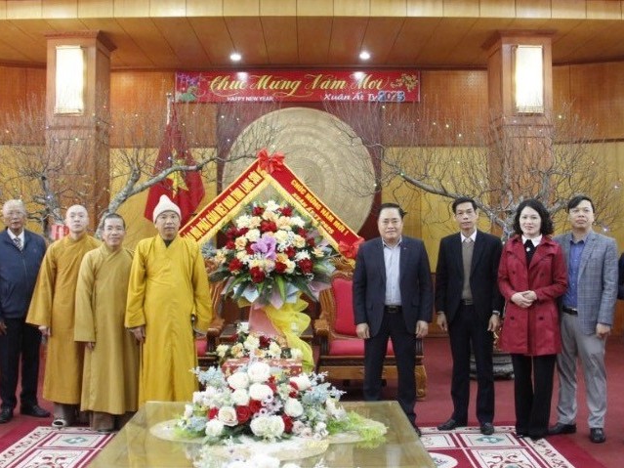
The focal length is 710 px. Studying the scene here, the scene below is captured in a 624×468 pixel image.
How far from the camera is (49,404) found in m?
5.24

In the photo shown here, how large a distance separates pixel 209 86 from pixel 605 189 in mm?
4717

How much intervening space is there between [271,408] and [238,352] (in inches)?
72.5

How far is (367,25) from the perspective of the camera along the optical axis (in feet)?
23.8

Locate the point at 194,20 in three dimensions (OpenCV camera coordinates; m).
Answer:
(-1.17, -2.13, 6.99)

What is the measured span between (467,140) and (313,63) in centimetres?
211

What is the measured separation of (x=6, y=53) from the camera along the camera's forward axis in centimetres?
801

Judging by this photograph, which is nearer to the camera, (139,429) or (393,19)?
(139,429)

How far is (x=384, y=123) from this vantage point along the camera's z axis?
25.4ft

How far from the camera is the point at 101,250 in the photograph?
4500mm

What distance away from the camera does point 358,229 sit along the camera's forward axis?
8.66m

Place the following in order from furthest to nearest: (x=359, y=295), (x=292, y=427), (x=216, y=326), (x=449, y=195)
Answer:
(x=449, y=195) > (x=216, y=326) > (x=359, y=295) > (x=292, y=427)

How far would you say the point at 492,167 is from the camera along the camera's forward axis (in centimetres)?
736

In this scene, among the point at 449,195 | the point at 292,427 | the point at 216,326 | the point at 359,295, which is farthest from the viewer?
the point at 449,195

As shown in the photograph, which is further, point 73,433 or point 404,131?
point 404,131

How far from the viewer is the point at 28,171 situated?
254 inches

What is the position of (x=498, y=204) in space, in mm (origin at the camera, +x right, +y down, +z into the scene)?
(1916, -301, 7299)

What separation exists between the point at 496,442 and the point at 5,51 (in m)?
6.78

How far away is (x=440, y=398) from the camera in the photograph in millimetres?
5479

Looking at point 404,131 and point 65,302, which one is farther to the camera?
point 404,131

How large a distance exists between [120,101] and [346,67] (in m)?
2.84

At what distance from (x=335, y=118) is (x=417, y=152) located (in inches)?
43.8

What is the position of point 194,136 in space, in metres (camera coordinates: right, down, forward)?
(-1.29, -1.07, 7.72)
